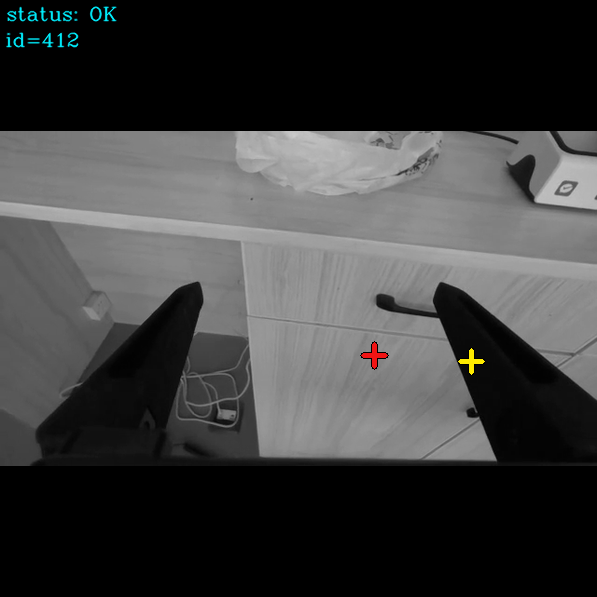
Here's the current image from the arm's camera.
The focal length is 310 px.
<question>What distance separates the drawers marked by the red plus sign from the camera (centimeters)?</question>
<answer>48.3cm.</answer>
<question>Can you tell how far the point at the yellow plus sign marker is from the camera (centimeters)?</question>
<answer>10.5cm.</answer>
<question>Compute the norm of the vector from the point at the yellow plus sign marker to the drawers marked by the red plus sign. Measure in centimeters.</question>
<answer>38.8cm.</answer>
